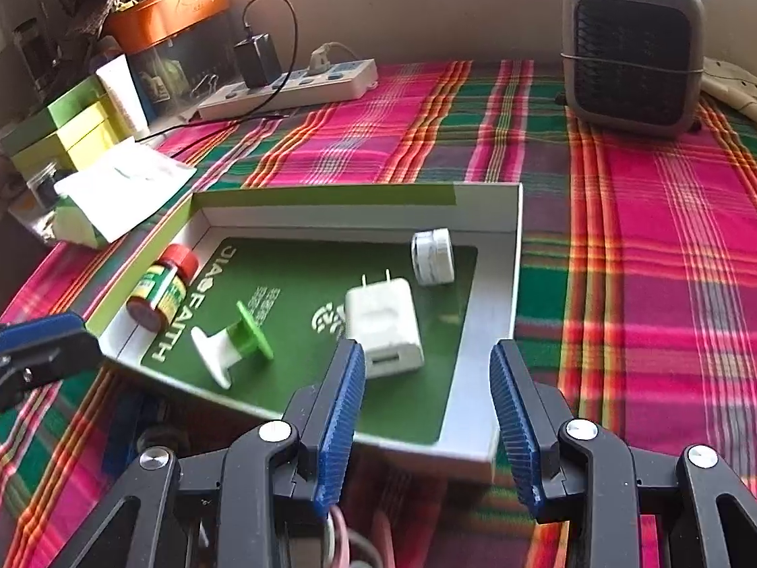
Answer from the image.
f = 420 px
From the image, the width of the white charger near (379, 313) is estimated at 3cm.
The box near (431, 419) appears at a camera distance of 17cm.
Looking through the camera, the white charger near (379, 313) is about 19cm away.
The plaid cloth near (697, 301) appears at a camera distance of 18cm.
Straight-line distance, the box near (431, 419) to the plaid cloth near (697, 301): 15cm.
